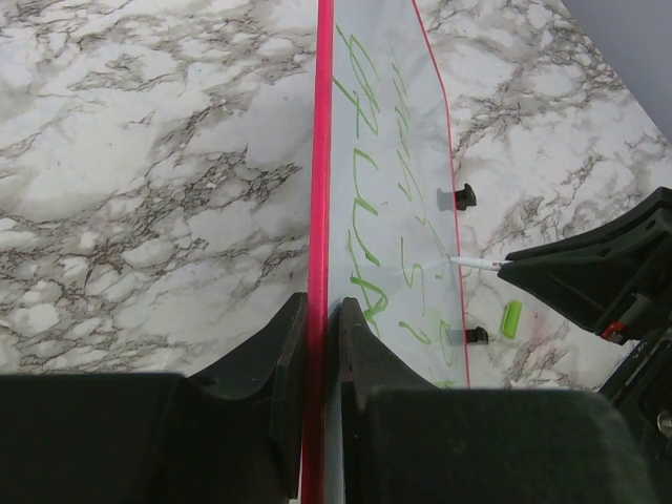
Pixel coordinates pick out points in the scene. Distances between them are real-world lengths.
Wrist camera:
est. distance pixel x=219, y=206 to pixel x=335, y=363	0.282m
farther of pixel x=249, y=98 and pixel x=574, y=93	pixel x=574, y=93
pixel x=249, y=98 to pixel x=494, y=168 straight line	0.297m
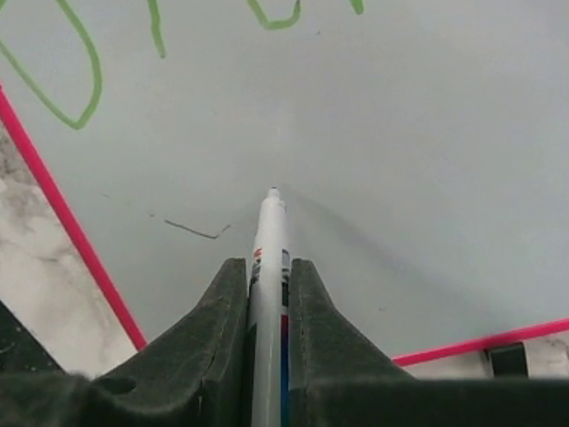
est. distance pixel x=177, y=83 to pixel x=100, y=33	0.027m
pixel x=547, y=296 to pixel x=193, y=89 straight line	0.153m
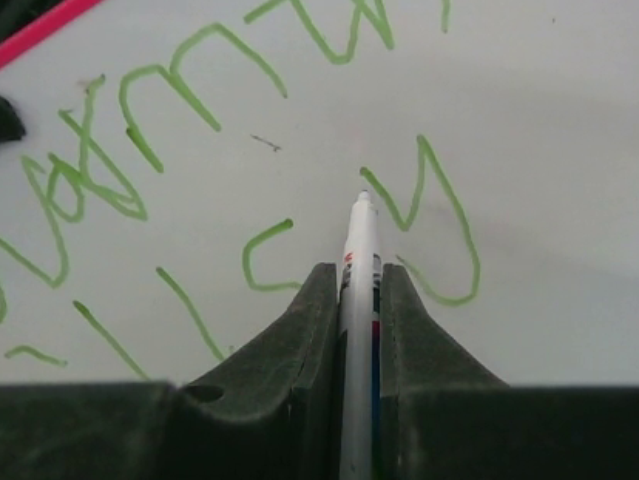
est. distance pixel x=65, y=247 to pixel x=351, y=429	0.157m
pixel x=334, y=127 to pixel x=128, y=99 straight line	0.066m
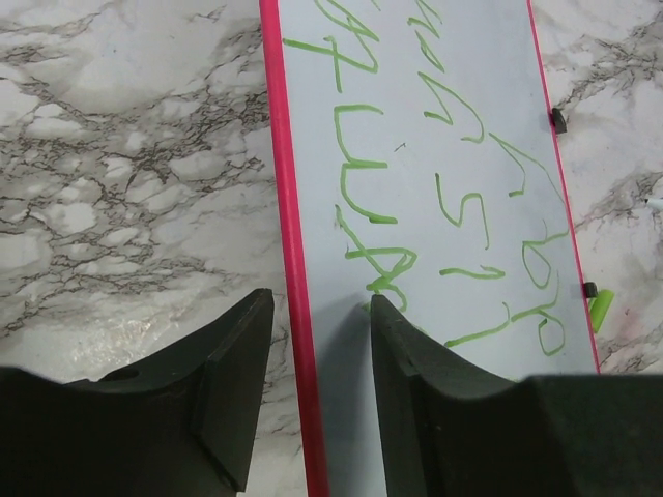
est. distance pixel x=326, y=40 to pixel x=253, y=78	0.182m
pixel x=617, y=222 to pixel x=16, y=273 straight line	0.503m
